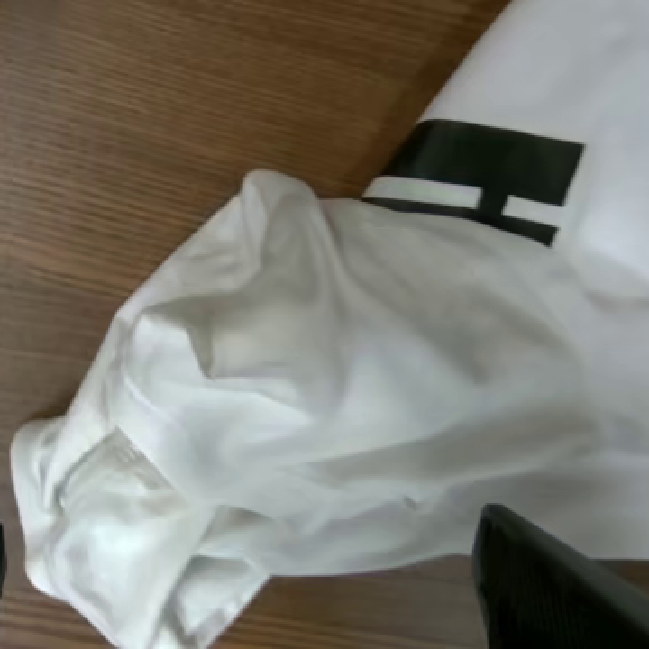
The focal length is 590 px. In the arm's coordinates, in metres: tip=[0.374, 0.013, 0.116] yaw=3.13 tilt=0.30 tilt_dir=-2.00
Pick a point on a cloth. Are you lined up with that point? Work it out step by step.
Cloth: pixel (377, 368)
Where the gripper would land: (208, 389)
Offset right in the picture: about 0.054 m
Offset up in the picture: about 0.004 m
Picture right, in the arm's axes = (cos(yaw), sin(yaw)) = (cos(3.13), sin(3.13)) = (-1.000, 0.012)
Picture up, in the arm's axes = (-sin(yaw), cos(yaw)) = (-0.012, -1.000)
Move = offset right * picture right + offset up * picture up = 0.054 * (-1.000, 0.012) + 0.004 * (-0.012, -1.000) = (-0.054, -0.003) m
Goal = tip + move = (0.374, 0.013) + (-0.054, -0.003) = (0.320, 0.010) m
Length of the move = sqrt((-0.054)^2 + (-0.003)^2) = 0.054 m
Lined up (within 0.02 m)? 0.054 >= 0.02, so no
